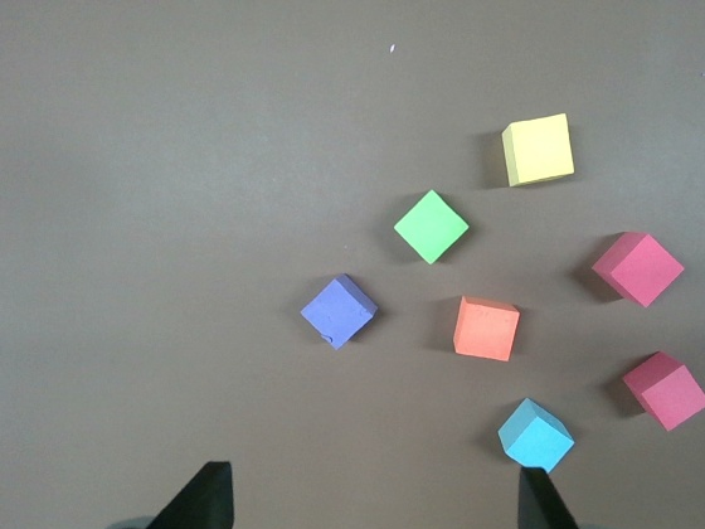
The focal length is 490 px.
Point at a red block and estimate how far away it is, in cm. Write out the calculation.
Position in the image: (487, 321)
Edge pixels: (458, 323), (514, 335)
Size in pixels = sqrt((514 - 458)^2 + (335 - 323)^2) = 57 px
Actual size: about 6.7 cm
Depth = focal length * actual size / size in pixels = 490 * 6.7 / 57 = 57.6 cm
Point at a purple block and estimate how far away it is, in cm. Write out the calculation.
Position in the image: (343, 309)
Edge pixels: (321, 292), (358, 331)
Size in pixels = sqrt((358 - 321)^2 + (331 - 292)^2) = 54 px
Actual size: about 6.1 cm
Depth = focal length * actual size / size in pixels = 490 * 6.1 / 54 = 55.4 cm
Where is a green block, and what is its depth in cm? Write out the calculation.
Position in the image: (432, 227)
Edge pixels: (412, 208), (450, 246)
Size in pixels = sqrt((450 - 412)^2 + (246 - 208)^2) = 54 px
Actual size: about 6.0 cm
Depth = focal length * actual size / size in pixels = 490 * 6.0 / 54 = 54.4 cm
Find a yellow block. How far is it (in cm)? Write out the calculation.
Position in the image: (535, 144)
Edge pixels: (505, 155), (569, 144)
Size in pixels = sqrt((569 - 505)^2 + (155 - 144)^2) = 65 px
Actual size: about 6.8 cm
Depth = focal length * actual size / size in pixels = 490 * 6.8 / 65 = 51.3 cm
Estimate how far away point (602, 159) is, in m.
0.581
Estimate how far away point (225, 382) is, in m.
0.646
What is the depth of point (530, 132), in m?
0.520
